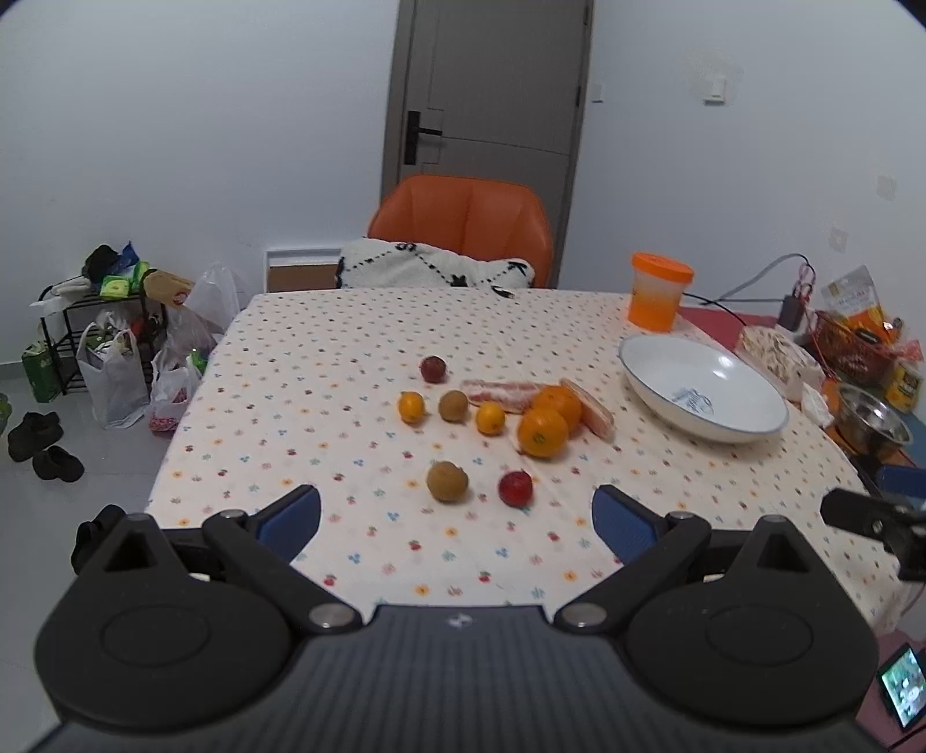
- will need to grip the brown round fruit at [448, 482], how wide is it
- Approximately 2.8 cm
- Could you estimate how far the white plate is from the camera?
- Approximately 45.0 cm
